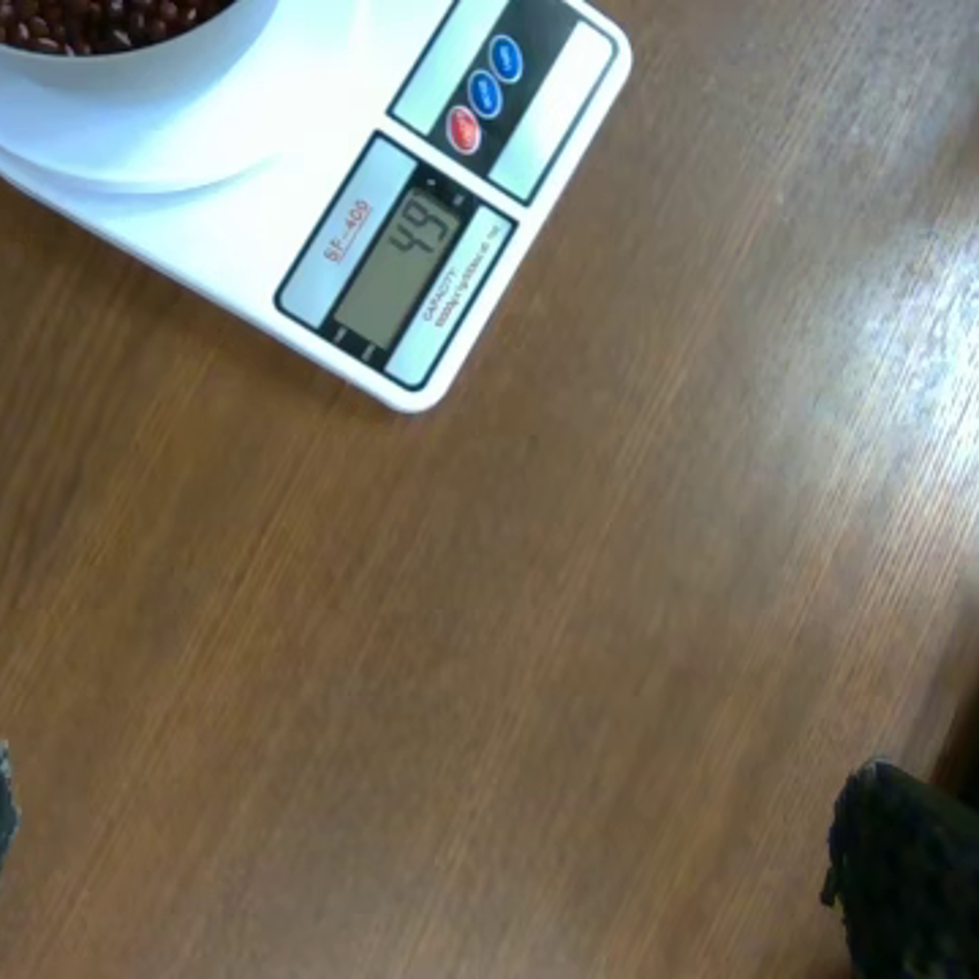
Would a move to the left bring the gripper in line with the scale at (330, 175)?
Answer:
Yes
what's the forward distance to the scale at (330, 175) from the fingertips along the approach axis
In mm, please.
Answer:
Approximately 227 mm
